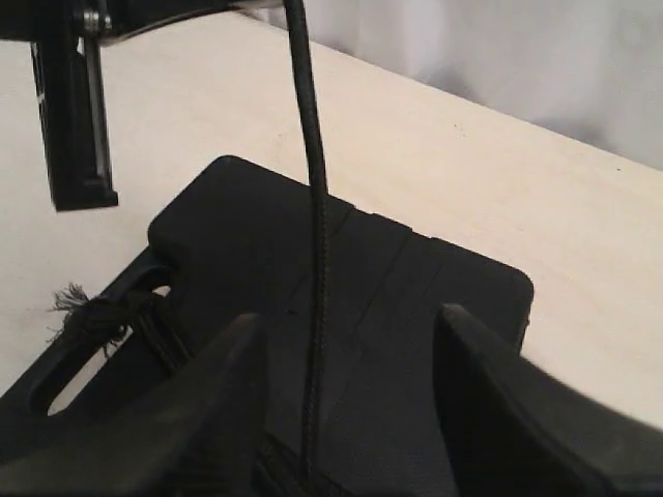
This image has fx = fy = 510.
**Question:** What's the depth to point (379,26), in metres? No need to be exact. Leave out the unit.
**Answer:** 0.50

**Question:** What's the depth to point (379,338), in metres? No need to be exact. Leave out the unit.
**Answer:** 0.25

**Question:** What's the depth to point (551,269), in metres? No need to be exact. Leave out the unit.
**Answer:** 0.36

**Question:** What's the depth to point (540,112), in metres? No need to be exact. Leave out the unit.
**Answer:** 0.47

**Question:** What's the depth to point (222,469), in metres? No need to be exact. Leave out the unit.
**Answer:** 0.08

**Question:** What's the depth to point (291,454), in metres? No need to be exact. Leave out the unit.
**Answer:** 0.21

